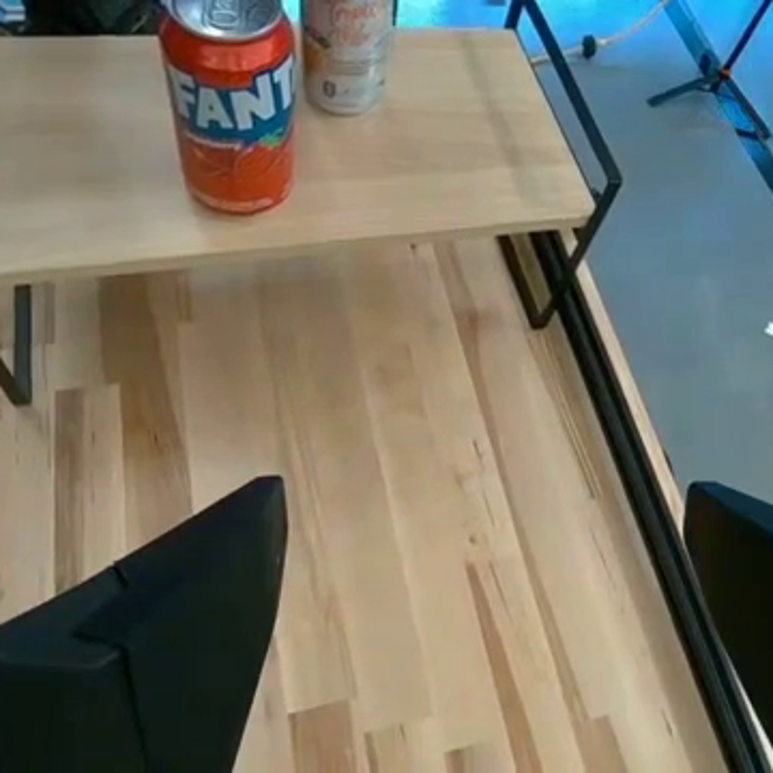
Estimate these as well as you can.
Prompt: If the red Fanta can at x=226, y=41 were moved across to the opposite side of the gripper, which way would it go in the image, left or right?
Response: Right

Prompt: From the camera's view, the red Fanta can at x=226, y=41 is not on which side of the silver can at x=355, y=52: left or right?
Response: Right

